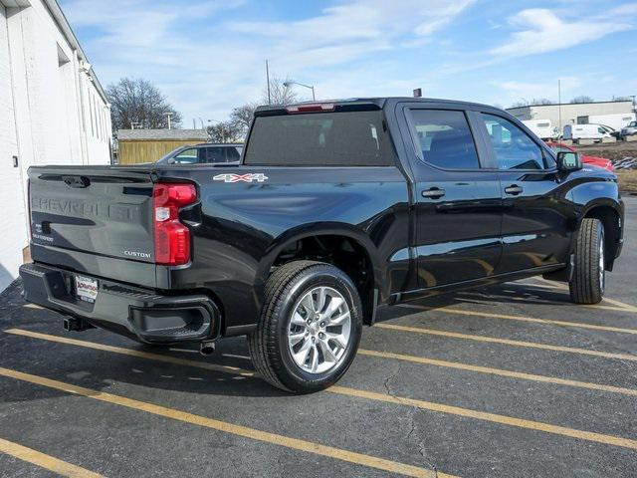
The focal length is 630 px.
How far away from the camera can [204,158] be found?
15.6 m

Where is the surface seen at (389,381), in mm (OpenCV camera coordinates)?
(485, 973, 4281)

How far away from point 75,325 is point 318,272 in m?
1.72

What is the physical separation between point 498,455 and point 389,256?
164 cm

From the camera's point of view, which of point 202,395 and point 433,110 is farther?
point 433,110

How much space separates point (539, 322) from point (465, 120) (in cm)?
200

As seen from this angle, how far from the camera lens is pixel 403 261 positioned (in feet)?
14.9

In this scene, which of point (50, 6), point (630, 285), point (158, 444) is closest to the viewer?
point (158, 444)

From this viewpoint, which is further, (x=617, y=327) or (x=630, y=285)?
(x=630, y=285)

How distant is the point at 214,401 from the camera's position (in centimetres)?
396

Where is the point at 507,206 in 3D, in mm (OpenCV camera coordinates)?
(1575, -270, 5250)

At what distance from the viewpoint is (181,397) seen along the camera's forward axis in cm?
405

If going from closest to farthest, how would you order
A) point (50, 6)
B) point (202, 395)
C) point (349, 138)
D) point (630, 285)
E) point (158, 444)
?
point (158, 444), point (202, 395), point (349, 138), point (630, 285), point (50, 6)

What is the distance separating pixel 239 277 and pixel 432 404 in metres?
1.42

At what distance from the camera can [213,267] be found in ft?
11.6

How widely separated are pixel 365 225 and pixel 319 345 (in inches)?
33.5

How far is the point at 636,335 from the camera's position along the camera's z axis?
528cm

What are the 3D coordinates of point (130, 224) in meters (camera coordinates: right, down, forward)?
(-1.06, -0.08, 3.56)

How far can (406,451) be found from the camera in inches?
128

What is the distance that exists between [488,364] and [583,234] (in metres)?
2.19

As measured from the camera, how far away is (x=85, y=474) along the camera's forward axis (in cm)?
305

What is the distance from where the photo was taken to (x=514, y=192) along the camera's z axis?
5.31m

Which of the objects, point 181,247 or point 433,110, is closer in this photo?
point 181,247
